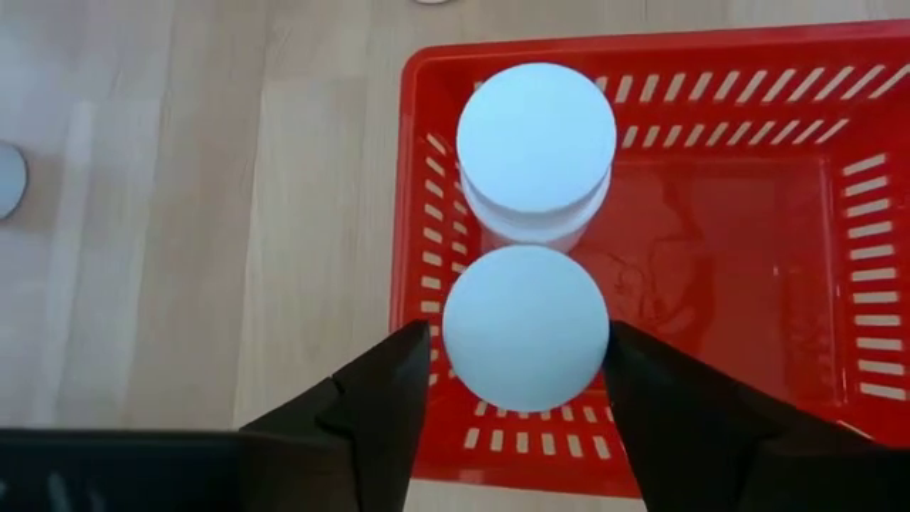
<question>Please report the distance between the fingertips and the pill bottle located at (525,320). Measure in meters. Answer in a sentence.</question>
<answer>From the fingertips, the distance to the pill bottle located at (525,320) comes to 0.020m.</answer>
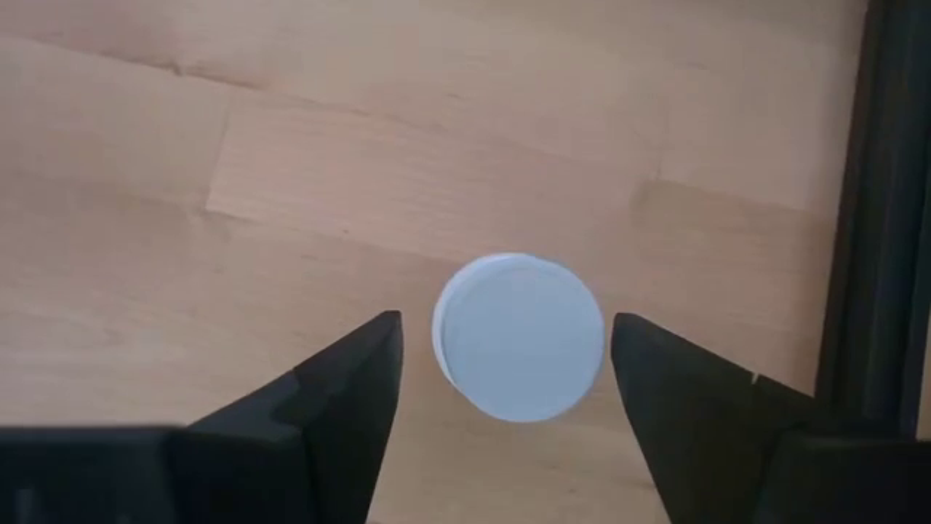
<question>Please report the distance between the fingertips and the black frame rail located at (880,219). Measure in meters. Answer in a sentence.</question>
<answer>From the fingertips, the distance to the black frame rail located at (880,219) comes to 0.157m.</answer>
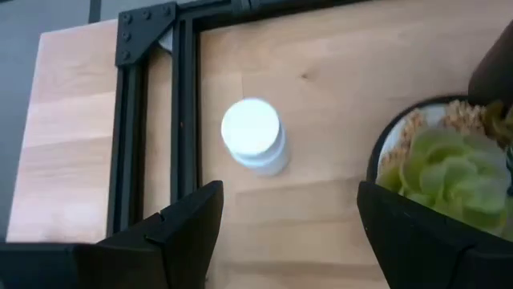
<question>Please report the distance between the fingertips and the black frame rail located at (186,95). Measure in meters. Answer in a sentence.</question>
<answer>From the fingertips, the distance to the black frame rail located at (186,95) comes to 0.145m.</answer>
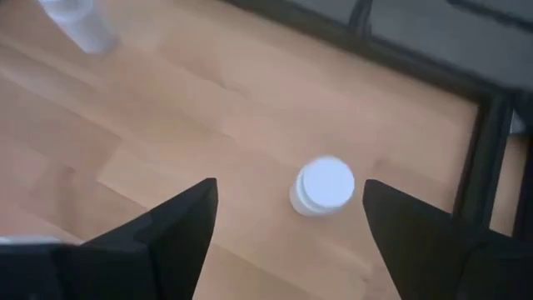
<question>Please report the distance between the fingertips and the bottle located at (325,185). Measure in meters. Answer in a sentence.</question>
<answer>From the fingertips, the distance to the bottle located at (325,185) comes to 0.080m.</answer>
